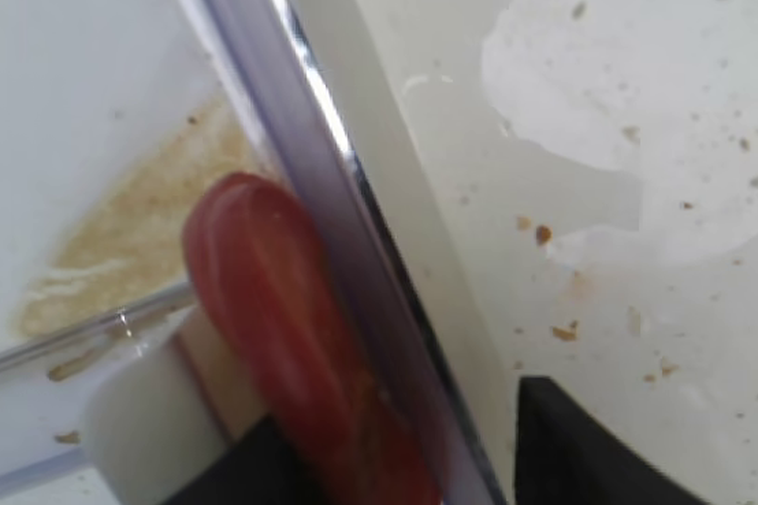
[INFO] left-right and up-down from the gripper's centerline to the cream tray at (693, 140): Right 56 mm, then up 45 mm
[INFO] TCP to the cream tray at (693, 140) along tool axis: 38 mm
